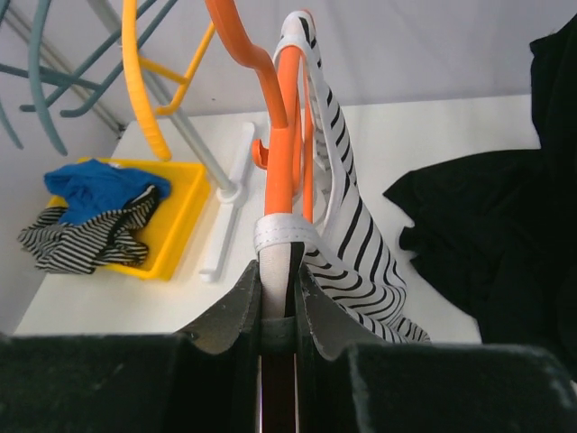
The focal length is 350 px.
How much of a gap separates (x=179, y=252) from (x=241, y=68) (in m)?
0.407

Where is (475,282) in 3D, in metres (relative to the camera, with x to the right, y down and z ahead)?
(0.256, 0.086, 0.480)

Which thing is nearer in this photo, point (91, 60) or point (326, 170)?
point (326, 170)

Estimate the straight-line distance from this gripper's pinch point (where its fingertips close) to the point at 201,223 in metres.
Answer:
0.588

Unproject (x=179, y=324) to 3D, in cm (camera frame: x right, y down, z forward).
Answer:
(-18.8, 18.1, 60.9)

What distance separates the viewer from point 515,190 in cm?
51.8

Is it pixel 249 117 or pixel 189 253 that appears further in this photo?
pixel 249 117

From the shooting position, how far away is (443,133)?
656mm

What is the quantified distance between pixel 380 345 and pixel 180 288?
65.6 cm

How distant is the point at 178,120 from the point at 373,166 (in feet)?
1.165

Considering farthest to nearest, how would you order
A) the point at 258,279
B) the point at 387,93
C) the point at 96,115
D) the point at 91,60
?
1. the point at 96,115
2. the point at 387,93
3. the point at 91,60
4. the point at 258,279

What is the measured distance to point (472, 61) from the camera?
2.047 ft

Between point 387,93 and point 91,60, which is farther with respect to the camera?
point 387,93

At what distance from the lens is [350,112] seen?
0.751 metres

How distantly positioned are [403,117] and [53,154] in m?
0.807

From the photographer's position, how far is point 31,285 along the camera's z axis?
76.6cm

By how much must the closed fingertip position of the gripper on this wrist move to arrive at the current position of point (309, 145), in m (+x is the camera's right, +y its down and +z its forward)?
(0.014, -0.056, 0.024)

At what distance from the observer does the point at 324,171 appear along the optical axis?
0.183 m

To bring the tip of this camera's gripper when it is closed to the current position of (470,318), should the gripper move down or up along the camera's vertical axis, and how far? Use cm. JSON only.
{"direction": "down", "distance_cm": 11.7}

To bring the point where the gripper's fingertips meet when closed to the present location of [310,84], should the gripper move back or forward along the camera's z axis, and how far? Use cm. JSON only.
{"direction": "forward", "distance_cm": 2.3}

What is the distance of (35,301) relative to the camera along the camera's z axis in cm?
73.2

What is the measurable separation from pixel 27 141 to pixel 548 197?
100.4 cm

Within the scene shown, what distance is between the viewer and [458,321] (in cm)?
48.8

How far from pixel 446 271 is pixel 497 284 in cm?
6.7

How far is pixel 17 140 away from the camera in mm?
749

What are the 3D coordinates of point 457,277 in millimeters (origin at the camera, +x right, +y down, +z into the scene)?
(241, 82, 500)

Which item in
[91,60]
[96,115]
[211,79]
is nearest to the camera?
[91,60]
